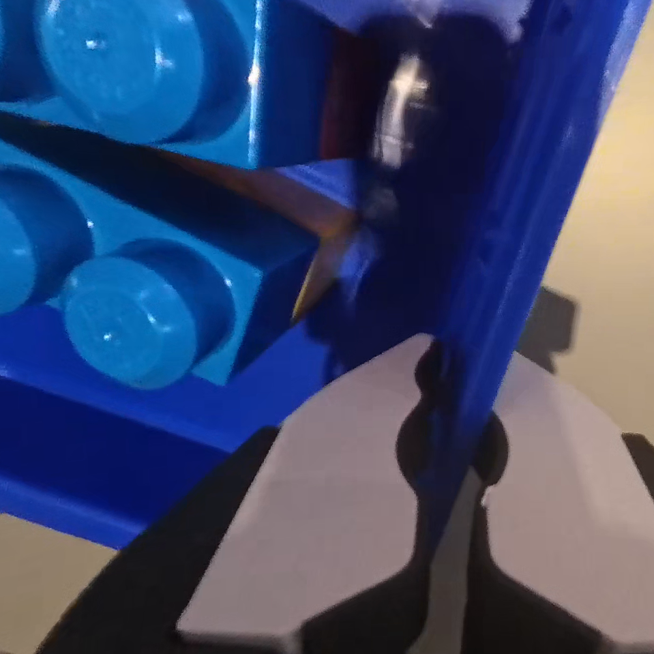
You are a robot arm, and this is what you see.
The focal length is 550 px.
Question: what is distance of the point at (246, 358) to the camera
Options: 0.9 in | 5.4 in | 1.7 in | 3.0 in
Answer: 5.4 in

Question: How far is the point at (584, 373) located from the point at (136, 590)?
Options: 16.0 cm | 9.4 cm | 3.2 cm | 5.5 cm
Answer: 16.0 cm

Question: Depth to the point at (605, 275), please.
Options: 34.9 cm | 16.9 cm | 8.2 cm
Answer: 16.9 cm

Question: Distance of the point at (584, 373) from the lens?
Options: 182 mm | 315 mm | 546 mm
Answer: 182 mm

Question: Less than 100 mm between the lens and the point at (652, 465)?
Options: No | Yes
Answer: Yes

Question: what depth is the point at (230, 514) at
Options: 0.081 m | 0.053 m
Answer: 0.081 m

